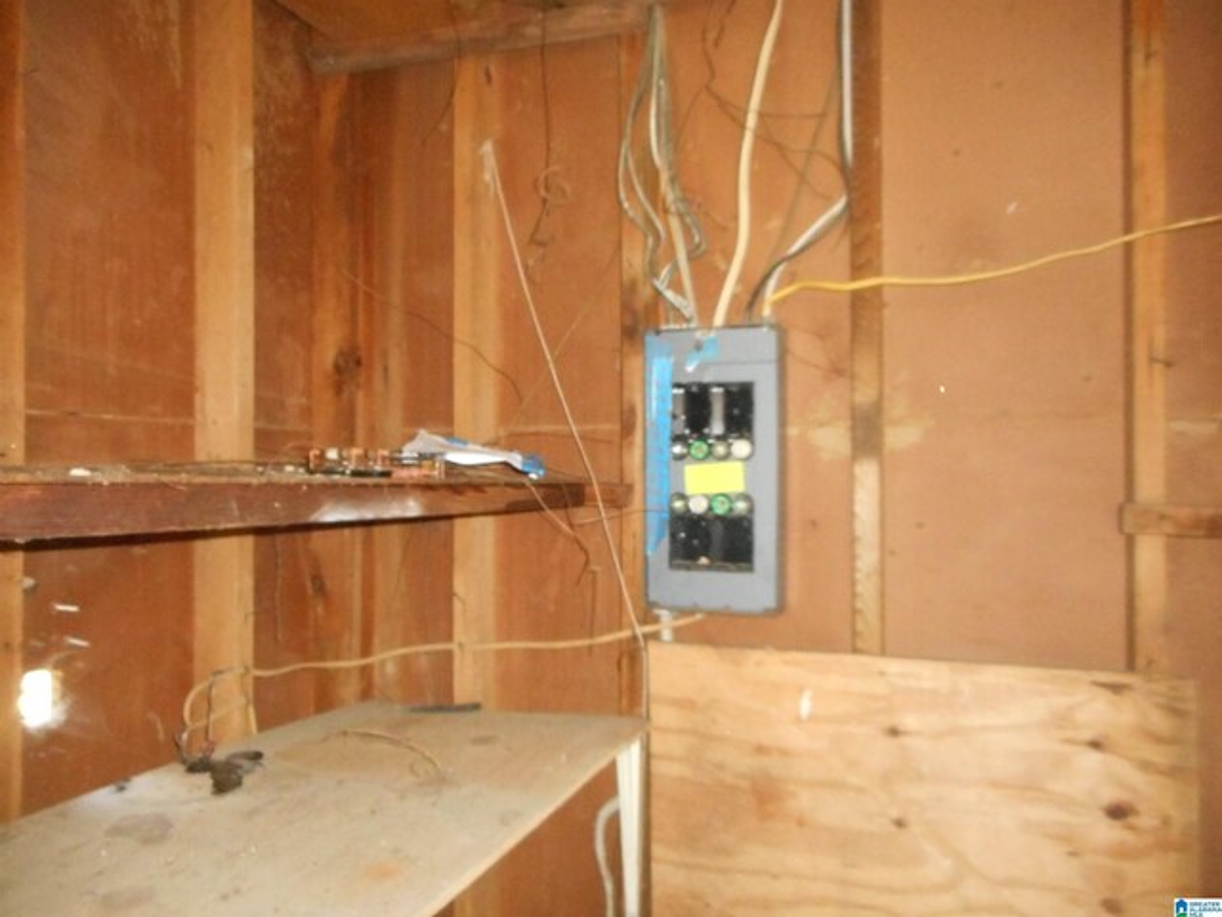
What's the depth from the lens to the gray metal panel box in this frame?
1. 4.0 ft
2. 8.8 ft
1

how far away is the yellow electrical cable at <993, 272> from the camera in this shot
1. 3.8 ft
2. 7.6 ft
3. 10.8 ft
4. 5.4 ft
1

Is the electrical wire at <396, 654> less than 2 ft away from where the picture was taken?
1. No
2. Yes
1

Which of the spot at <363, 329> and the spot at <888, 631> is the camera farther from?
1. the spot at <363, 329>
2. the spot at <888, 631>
1

